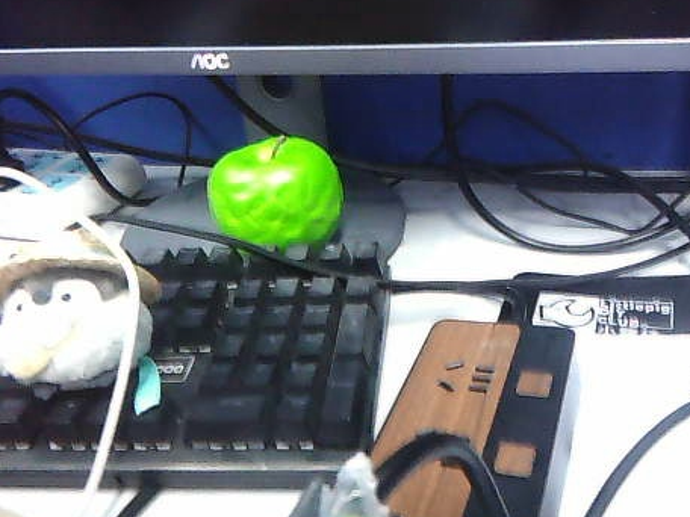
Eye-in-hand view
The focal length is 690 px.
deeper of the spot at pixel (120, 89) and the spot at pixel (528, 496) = the spot at pixel (120, 89)
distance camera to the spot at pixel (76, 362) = 29.8 centimetres
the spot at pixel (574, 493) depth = 28.0 centimetres
